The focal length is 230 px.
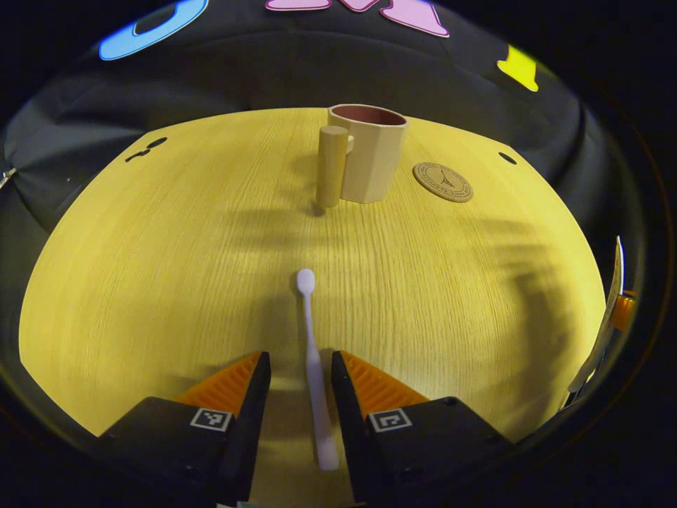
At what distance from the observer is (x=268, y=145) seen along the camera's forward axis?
0.952ft

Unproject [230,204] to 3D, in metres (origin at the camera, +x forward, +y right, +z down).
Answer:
(0.215, -0.113, -0.062)

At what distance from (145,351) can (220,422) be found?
0.132 meters

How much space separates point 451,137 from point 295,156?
1.194 ft

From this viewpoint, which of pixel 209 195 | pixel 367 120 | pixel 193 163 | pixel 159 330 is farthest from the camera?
pixel 193 163

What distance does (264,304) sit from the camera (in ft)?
0.523

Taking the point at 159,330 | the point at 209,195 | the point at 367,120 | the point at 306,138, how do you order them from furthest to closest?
the point at 306,138 > the point at 209,195 > the point at 367,120 > the point at 159,330

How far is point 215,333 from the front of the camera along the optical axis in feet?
0.461

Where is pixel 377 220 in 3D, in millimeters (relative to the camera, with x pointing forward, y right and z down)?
(219, 39, -37)

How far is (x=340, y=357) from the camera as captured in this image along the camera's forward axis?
0.425ft

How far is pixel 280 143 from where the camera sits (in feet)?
0.968

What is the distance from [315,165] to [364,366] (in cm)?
25.3

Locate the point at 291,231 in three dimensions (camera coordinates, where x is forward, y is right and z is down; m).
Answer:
(0.201, -0.042, -0.024)

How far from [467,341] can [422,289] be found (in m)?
0.069

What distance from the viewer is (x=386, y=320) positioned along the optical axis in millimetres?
162

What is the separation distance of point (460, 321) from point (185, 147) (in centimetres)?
48.2

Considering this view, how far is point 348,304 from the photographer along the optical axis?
16.7cm

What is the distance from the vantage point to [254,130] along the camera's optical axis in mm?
321

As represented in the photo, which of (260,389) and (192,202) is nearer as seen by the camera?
(260,389)

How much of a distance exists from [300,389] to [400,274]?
0.423 feet

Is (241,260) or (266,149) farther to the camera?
(266,149)

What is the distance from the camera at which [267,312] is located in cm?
15.6

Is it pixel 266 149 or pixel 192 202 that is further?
pixel 266 149
